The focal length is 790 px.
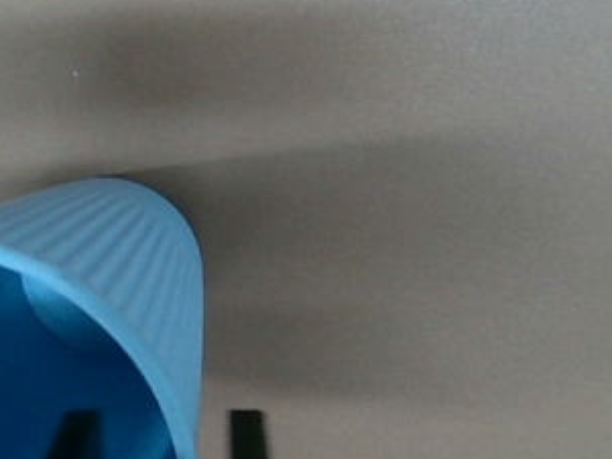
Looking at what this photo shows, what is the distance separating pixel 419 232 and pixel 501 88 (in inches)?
1.81

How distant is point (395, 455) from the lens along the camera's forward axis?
250 mm

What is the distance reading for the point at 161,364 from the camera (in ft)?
0.43

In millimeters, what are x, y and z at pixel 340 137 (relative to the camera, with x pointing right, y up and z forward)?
(9, 26, 223)

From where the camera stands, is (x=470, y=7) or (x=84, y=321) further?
(x=84, y=321)

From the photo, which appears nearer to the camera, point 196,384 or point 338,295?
point 196,384

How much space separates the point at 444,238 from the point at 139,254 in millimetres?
101

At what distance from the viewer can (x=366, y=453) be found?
0.819 ft

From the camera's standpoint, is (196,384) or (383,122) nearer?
(196,384)

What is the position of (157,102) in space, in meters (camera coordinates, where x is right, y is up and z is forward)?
(-0.042, 0.036, 0.219)

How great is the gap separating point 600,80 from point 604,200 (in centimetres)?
3.3

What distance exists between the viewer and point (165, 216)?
0.691 ft

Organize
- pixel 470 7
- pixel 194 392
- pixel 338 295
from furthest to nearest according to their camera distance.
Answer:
1. pixel 338 295
2. pixel 470 7
3. pixel 194 392

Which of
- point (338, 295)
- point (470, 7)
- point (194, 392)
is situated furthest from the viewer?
point (338, 295)

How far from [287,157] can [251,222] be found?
0.02 m

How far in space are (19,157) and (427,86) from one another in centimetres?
11.9

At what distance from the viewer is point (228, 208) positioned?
22.9 cm

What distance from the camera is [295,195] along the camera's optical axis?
22.7cm

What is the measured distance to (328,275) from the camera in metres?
0.23

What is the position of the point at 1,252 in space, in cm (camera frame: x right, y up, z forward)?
(-5.0, -0.4, 12.4)

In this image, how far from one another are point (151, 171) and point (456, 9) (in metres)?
0.10

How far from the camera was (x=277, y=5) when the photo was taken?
212 millimetres

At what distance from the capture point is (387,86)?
0.717ft
